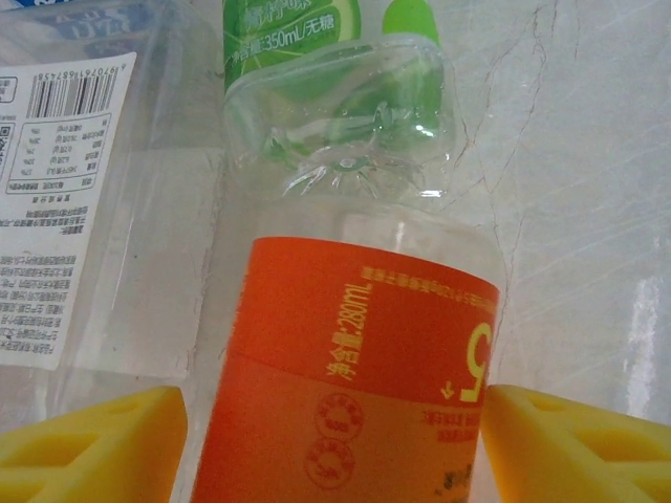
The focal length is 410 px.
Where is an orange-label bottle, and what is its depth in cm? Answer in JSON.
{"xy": [348, 402], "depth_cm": 6.4}
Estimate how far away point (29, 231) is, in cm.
10.5
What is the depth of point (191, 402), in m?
0.135
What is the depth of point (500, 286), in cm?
12.3
